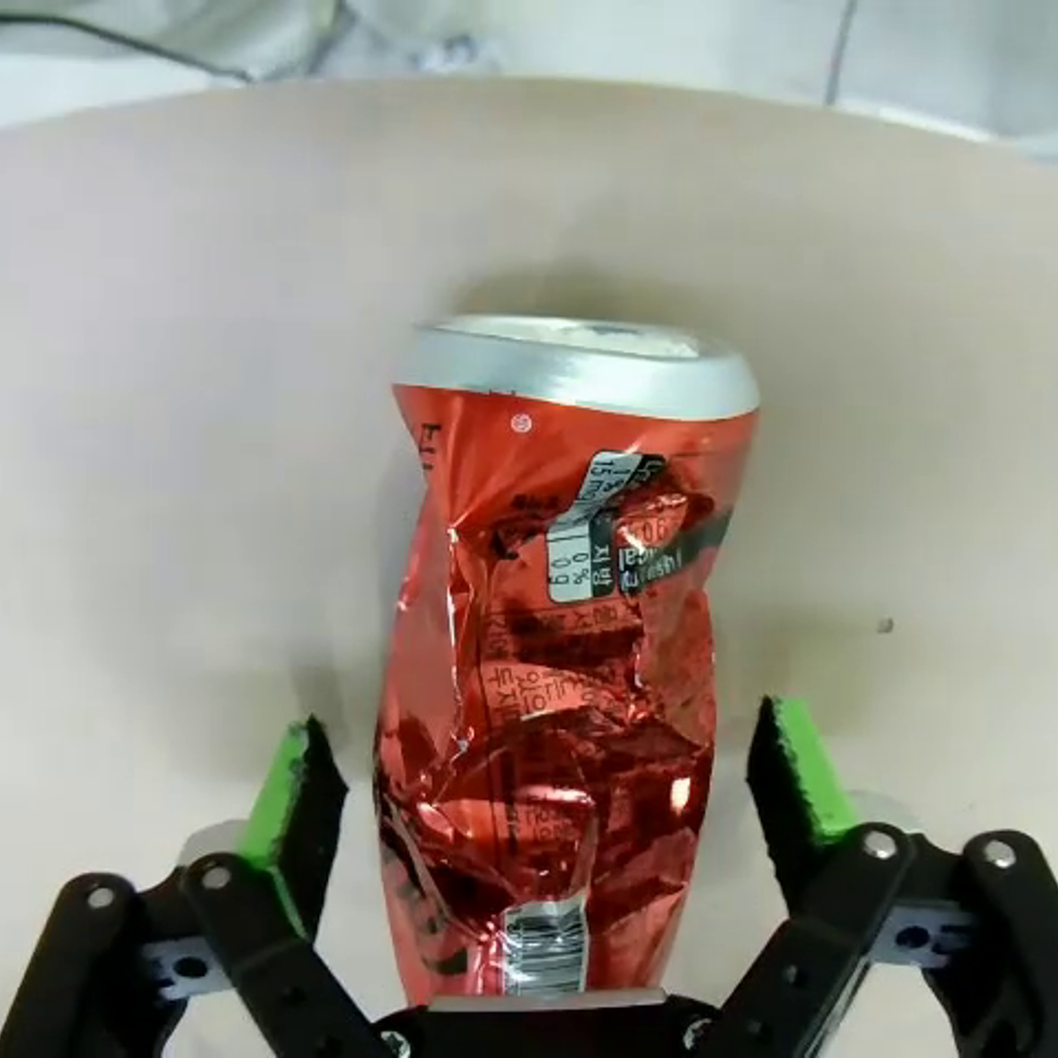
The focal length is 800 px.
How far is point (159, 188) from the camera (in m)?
0.116
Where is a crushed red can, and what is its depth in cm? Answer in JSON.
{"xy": [554, 704], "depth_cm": 10.2}
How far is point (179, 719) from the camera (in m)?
0.150
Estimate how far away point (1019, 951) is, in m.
0.080
